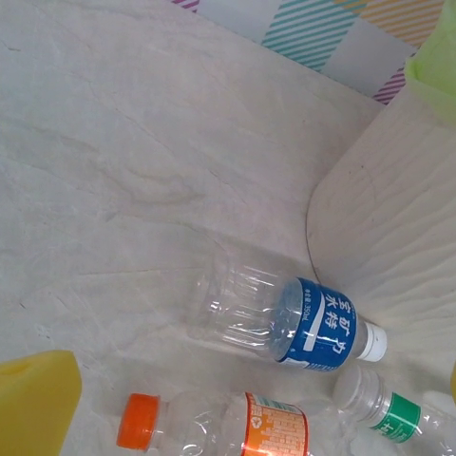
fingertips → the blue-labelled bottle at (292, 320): 7 in.
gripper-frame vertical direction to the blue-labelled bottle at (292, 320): Down.
